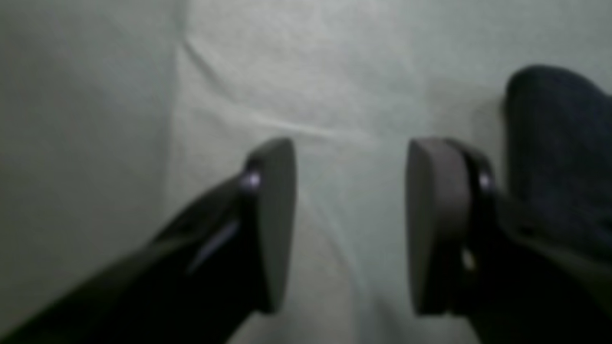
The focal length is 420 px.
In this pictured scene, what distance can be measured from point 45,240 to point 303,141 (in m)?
0.100

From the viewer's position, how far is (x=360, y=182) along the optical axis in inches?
6.69

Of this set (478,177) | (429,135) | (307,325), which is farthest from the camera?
(429,135)

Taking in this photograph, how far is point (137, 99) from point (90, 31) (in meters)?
0.039

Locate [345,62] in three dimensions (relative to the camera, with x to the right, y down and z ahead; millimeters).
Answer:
(18, -49, 189)

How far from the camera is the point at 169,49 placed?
188 millimetres

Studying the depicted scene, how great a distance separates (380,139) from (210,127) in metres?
0.070

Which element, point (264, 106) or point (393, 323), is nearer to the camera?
point (393, 323)

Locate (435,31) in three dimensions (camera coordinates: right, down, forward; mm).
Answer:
(63, -67, 197)

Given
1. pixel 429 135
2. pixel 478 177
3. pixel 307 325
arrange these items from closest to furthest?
pixel 478 177
pixel 307 325
pixel 429 135

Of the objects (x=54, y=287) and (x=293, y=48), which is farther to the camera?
(x=293, y=48)

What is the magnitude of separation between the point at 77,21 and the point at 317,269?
0.480ft

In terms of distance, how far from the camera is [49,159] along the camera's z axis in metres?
0.170

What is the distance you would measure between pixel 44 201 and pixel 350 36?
0.461 feet

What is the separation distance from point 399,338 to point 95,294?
11.4cm

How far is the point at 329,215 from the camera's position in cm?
16.5

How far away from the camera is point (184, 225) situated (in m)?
0.087

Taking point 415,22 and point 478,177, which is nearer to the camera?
point 478,177

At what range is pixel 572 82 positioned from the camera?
15.3 cm

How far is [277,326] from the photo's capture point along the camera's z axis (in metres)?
0.150

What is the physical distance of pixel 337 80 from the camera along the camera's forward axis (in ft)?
0.610

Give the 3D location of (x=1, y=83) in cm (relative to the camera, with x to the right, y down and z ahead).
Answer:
(-11.9, -3.5, 18.1)

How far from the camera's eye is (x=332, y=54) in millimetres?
190
